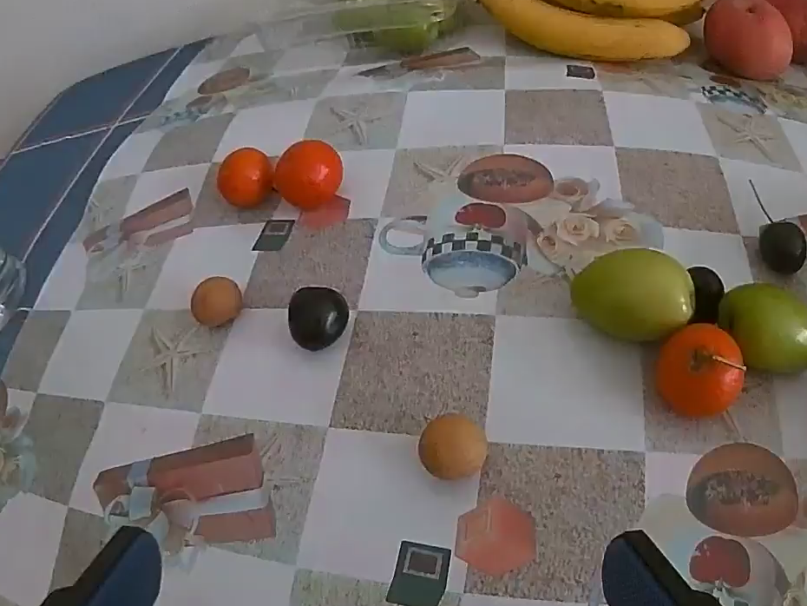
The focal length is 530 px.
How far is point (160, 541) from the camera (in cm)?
21.7
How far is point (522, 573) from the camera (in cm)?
18.0
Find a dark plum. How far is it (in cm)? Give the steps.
Location: (318, 319)
Endpoints: (318, 286), (318, 351)
Apparent size = 351 - 286 = 65 px
Physical size ≈ 2.9 cm
Depth = focal length * physical size / apparent size = 530 * 2.9 / 65 = 23.6 cm
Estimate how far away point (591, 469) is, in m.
0.194
